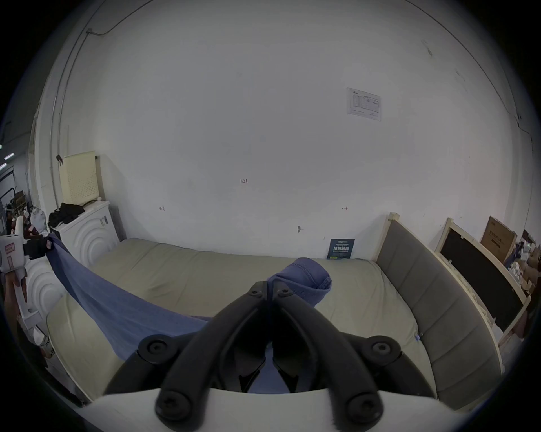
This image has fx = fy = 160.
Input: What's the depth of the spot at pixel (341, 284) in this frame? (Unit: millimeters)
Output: Somewhere near 766 millimeters.
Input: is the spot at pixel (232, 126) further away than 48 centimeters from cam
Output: Yes.
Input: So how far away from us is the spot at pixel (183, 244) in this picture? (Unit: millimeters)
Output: About 1122 millimeters from the camera.
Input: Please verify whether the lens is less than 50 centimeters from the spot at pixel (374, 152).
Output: No.
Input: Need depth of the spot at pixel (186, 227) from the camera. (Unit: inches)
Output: About 41.7 inches from the camera.
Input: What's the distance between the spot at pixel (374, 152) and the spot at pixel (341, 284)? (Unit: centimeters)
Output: Somewhere around 78.0 centimeters.
